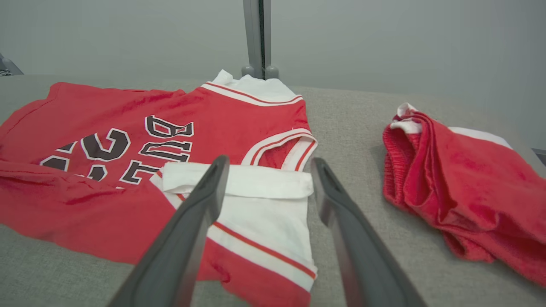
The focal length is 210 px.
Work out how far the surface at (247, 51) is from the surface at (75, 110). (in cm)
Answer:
41.7
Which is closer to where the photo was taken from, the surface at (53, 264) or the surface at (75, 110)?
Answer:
surface at (53, 264)
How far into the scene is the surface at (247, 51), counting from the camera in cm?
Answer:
57.0
